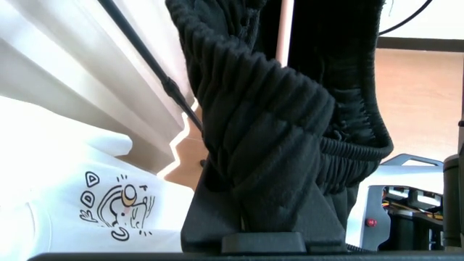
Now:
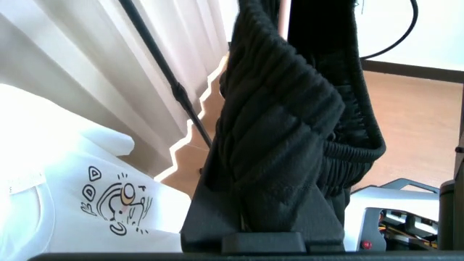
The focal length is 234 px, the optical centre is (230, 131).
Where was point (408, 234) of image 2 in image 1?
[411, 208]
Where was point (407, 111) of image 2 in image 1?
[404, 85]
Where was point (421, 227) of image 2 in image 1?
[424, 200]
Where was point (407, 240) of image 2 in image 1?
[410, 214]
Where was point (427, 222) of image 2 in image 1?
[429, 195]
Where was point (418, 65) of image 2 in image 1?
[413, 37]
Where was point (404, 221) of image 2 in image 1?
[406, 196]
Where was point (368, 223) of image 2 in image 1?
[372, 201]
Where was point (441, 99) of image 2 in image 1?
[438, 70]
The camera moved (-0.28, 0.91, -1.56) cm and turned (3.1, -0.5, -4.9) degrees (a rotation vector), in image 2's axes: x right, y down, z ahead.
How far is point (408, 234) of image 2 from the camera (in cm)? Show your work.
In image 1: (411, 208)
Lens distortion: small
With the camera's turn undone = (411, 208) rotated by (-3.1, 0.5, 4.9) degrees = (410, 239)
Disparity in y = 239 - 234 = 5 px, too small to triangulate
Depth by eye ≈ 87.2 cm
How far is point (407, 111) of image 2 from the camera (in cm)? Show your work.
In image 1: (404, 85)
Lens distortion: small
With the camera's turn undone = (404, 85) rotated by (-3.1, 0.5, 4.9) degrees = (409, 113)
Disparity in x = 409 - 407 = 2 px, too small to triangulate
Depth by eye ≈ 130.7 cm
